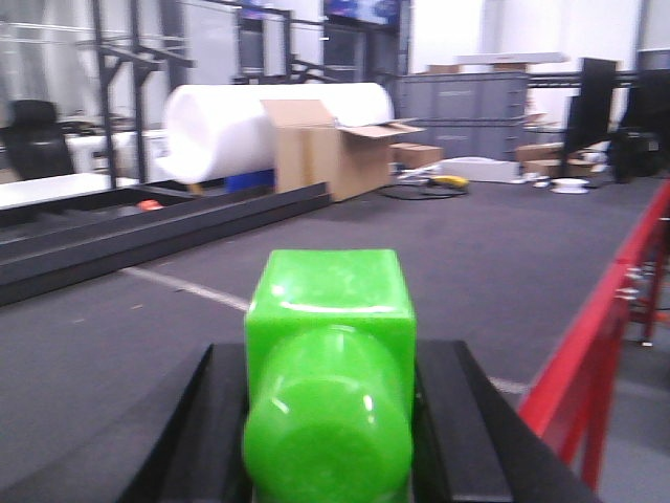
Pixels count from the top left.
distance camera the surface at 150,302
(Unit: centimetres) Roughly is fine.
98 cm from the camera.

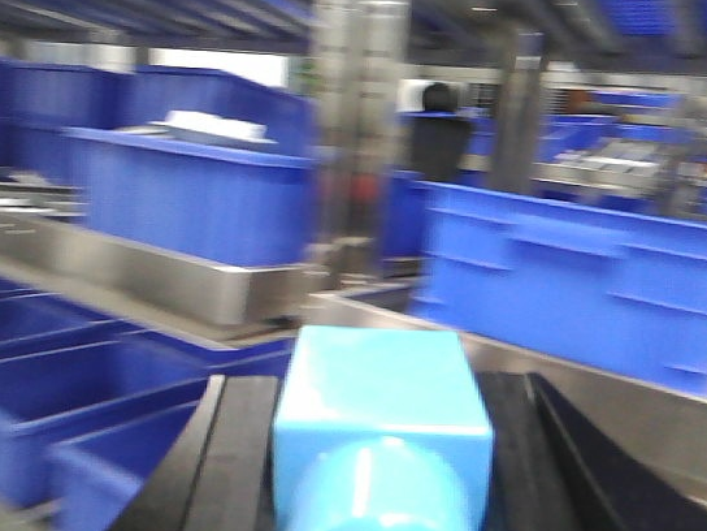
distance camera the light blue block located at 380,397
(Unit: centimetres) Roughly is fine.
10 cm from the camera.

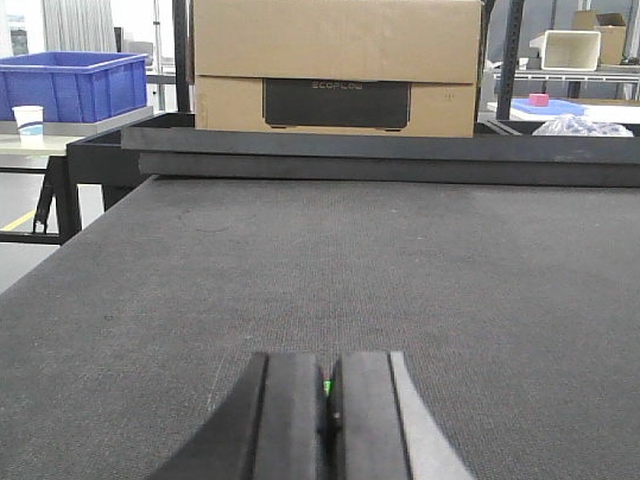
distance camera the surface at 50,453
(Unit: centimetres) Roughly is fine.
35 cm from the camera.

